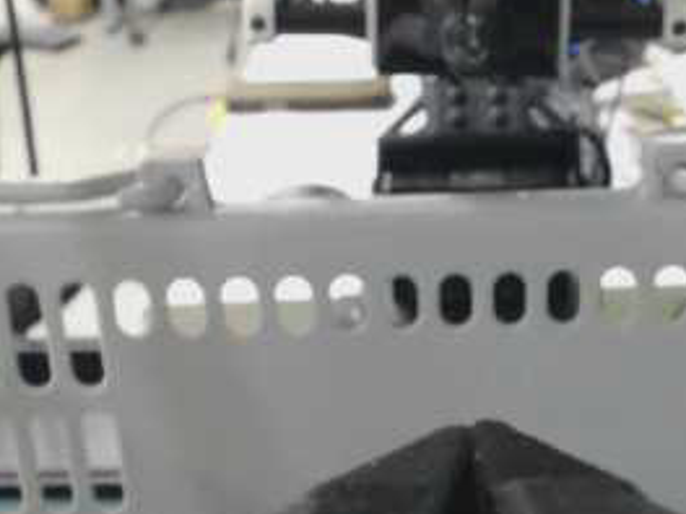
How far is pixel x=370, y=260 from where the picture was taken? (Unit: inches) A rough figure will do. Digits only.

18

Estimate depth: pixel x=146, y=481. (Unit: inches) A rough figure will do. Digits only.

19

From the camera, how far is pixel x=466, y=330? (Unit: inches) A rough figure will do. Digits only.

18

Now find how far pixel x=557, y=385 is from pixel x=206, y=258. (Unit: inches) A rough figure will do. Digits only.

4

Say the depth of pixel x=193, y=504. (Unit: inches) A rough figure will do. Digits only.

19

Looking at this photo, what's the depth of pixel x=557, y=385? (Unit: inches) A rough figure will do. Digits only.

18

